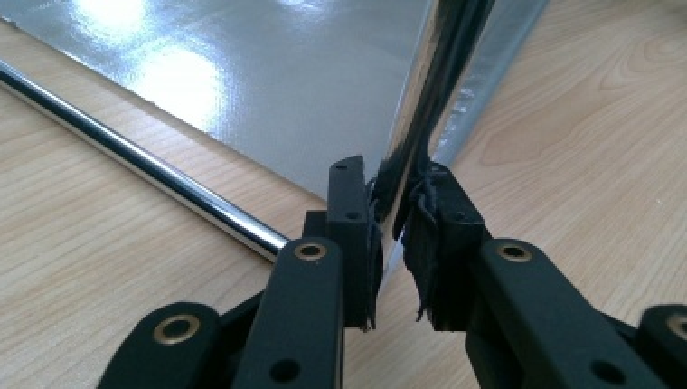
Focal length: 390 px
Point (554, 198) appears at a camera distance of 0.177 m.
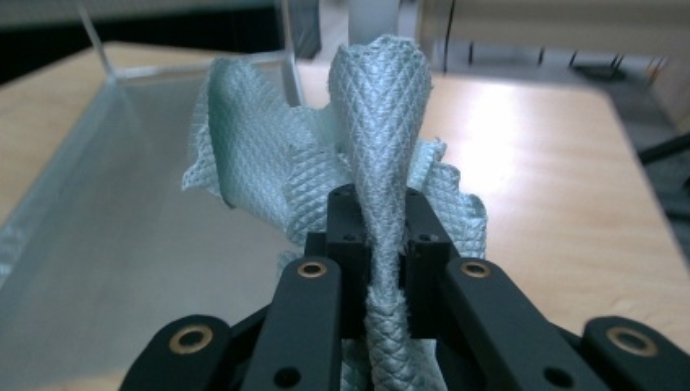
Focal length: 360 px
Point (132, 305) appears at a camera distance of 0.236 m.
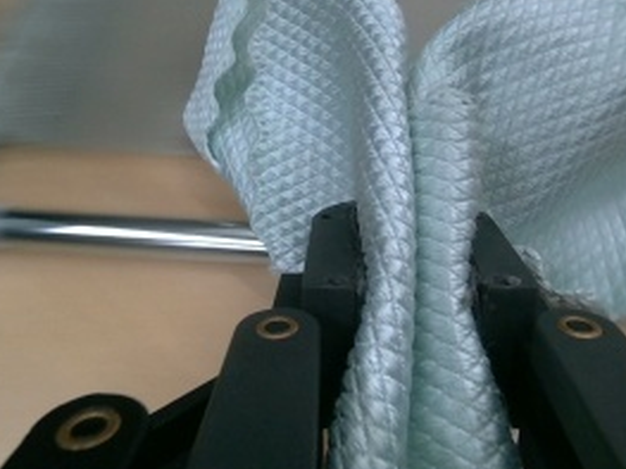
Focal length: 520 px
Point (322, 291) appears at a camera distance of 0.073 m.
